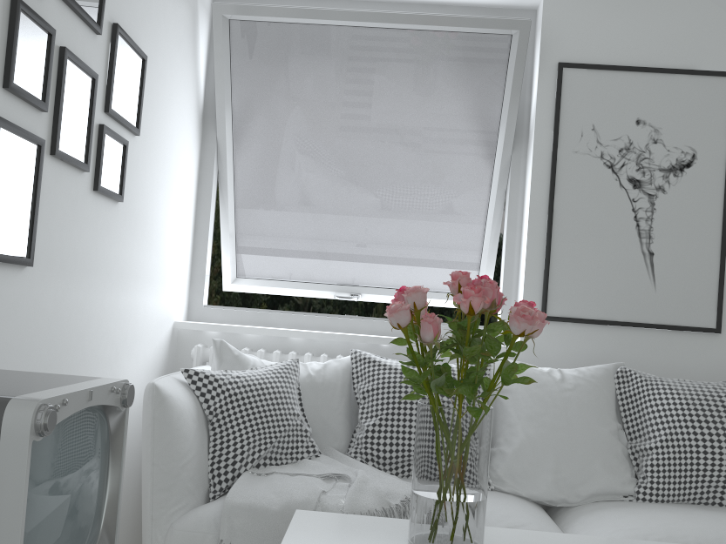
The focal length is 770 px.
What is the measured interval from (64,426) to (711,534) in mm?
1859

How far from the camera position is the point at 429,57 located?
3.25 metres

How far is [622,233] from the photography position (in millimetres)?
3202

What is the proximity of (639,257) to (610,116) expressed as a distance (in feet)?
1.95

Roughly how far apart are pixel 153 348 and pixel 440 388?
161 cm

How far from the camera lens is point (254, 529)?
82.3 inches

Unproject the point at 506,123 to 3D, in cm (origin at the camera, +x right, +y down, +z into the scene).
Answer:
(61, -63, 332)

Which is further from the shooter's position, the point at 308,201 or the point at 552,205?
the point at 308,201

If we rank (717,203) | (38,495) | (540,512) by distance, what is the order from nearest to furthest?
(38,495), (540,512), (717,203)

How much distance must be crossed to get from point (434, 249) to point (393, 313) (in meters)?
2.10

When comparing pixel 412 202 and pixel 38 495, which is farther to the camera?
pixel 412 202

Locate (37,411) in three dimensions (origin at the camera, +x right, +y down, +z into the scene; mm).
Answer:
(-444, 190, 1036)

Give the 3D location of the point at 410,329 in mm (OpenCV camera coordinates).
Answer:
(106, 130, 1739)

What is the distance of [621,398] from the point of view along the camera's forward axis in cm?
278

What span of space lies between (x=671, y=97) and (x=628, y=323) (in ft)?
3.11

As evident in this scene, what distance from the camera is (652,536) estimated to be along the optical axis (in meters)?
2.20

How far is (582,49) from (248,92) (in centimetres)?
142

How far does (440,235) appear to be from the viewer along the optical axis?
3603 mm

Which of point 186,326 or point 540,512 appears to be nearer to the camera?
point 540,512

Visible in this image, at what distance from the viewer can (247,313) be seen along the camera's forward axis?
3367mm

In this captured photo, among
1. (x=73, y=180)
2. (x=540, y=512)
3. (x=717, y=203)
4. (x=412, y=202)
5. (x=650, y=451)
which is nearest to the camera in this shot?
(x=73, y=180)

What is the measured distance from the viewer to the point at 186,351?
3.23 meters

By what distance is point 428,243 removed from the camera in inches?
143
